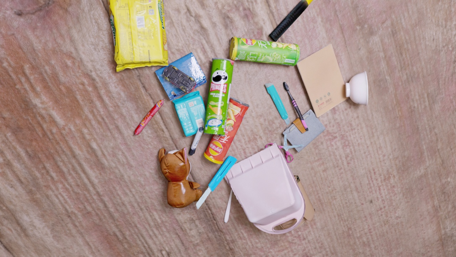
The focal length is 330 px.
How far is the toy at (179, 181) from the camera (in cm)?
107.0
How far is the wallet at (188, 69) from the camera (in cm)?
101.9
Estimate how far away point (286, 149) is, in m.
1.145
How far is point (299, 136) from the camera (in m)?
1.133
